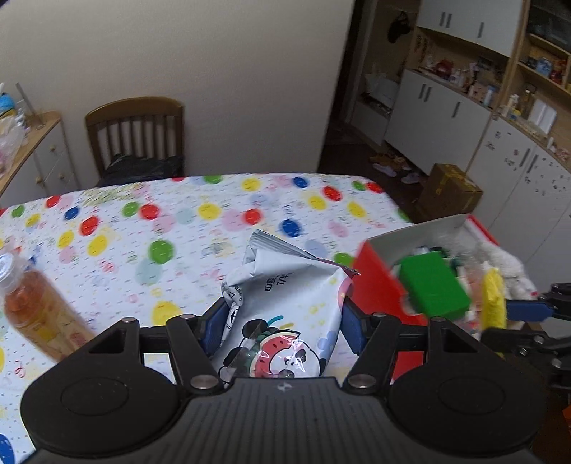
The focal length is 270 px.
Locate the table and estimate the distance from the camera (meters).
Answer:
(106, 221), 0.415 meters

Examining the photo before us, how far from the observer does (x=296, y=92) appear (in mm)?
1132

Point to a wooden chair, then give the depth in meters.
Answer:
(137, 135), 0.980 meters

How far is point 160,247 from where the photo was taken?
398mm

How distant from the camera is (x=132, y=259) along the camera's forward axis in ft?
1.218

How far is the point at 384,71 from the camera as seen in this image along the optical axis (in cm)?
245.8

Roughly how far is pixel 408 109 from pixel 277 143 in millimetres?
1553

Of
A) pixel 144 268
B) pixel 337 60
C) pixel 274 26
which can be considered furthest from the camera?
pixel 337 60

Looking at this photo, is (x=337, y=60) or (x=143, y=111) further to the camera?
(x=337, y=60)

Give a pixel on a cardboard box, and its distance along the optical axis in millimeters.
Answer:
[449, 191], 1590 millimeters

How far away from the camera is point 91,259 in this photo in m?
0.354

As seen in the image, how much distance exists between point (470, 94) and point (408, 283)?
2.228 metres

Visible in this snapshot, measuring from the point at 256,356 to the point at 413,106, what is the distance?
2.515 meters

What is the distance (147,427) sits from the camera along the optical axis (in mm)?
39

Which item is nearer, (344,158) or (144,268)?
(144,268)

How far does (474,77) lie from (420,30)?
0.648 m

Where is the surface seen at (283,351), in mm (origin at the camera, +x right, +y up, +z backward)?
(-1, -58, -121)

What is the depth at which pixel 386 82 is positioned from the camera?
7.802ft

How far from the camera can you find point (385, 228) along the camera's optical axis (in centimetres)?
51.6

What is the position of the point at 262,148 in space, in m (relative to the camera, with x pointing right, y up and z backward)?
(-0.113, 0.411, -1.281)

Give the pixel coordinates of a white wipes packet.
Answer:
(282, 297)
